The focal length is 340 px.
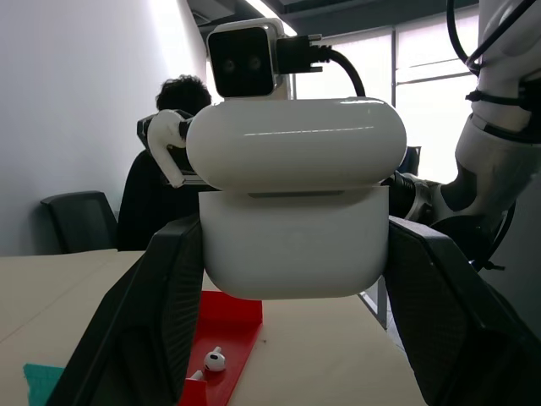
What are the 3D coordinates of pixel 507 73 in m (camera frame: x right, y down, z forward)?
(0.178, -0.098, 0.245)

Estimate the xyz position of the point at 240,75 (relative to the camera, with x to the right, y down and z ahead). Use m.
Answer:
(-0.018, -0.079, 0.205)

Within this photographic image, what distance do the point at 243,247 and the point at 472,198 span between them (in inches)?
11.36

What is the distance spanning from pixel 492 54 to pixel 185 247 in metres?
0.286

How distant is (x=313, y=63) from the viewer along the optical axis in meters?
0.213

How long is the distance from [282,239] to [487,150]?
0.270 meters

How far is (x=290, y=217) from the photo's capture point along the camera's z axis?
0.277 feet

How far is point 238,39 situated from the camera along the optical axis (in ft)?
0.641

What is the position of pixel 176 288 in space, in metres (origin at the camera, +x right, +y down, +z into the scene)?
(-0.019, 0.017, 0.068)

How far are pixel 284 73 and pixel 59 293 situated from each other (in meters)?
0.503

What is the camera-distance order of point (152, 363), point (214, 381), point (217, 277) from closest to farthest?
point (152, 363) < point (217, 277) < point (214, 381)

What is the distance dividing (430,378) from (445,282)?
0.022 meters

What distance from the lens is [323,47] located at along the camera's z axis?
0.202 meters

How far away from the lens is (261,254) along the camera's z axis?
0.085m

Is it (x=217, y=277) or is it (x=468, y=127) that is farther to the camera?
(x=468, y=127)

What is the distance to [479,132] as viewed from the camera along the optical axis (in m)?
0.281

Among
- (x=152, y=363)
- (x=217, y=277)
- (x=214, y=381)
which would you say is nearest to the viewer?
(x=152, y=363)

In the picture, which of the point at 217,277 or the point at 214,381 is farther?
the point at 214,381

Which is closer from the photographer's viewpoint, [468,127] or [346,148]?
[346,148]

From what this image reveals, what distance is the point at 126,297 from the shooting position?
6.3cm

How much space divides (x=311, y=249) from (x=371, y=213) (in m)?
0.018

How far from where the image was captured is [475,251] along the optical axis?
1.020ft

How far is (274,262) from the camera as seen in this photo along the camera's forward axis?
0.085 m
